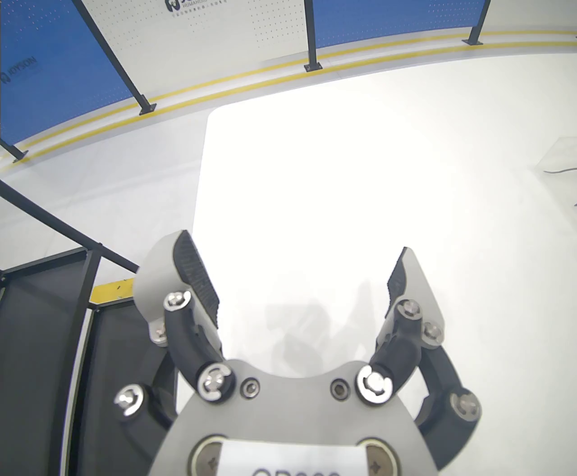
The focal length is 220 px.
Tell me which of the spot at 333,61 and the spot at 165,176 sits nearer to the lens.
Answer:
The closer one is the spot at 165,176.
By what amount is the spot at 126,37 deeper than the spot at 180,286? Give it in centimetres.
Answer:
The gap is 133 cm.
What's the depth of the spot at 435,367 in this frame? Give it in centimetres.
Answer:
That's 7 cm.
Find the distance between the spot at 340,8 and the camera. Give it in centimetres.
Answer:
Roughly 141 cm from the viewpoint.
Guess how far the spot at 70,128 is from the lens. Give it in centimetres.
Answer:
I'd estimate 193 cm.
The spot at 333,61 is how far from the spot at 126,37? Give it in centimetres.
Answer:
That's roughly 157 cm.
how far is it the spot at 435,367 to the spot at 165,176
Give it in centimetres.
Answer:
The distance is about 162 cm.
